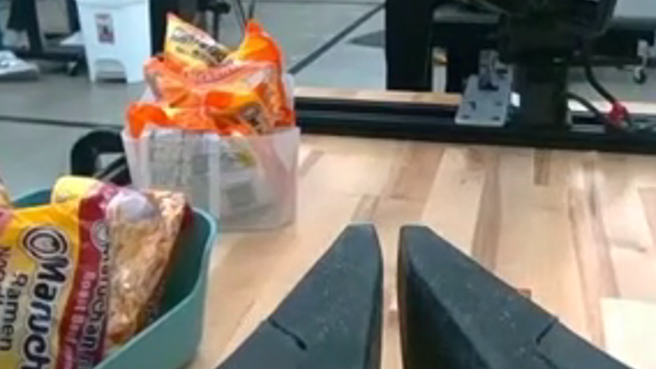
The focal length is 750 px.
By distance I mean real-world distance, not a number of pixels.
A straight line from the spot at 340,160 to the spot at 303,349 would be 66.8 cm long.
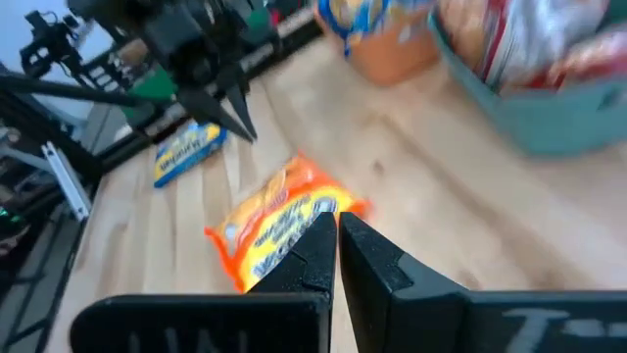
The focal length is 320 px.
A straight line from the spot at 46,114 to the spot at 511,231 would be 71.1 cm long.
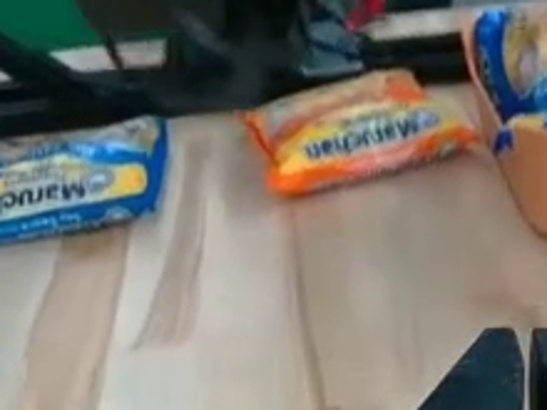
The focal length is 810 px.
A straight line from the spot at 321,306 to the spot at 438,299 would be 6.2 cm long.
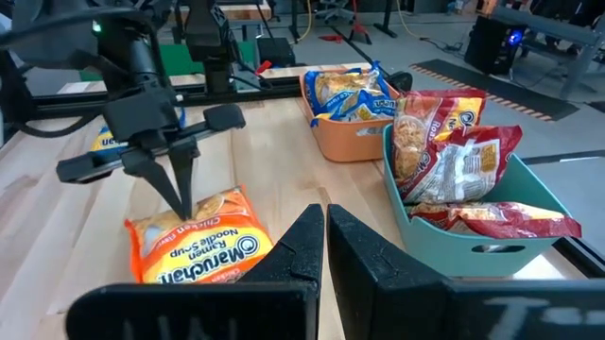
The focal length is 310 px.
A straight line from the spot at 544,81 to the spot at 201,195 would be 367.6 cm long.
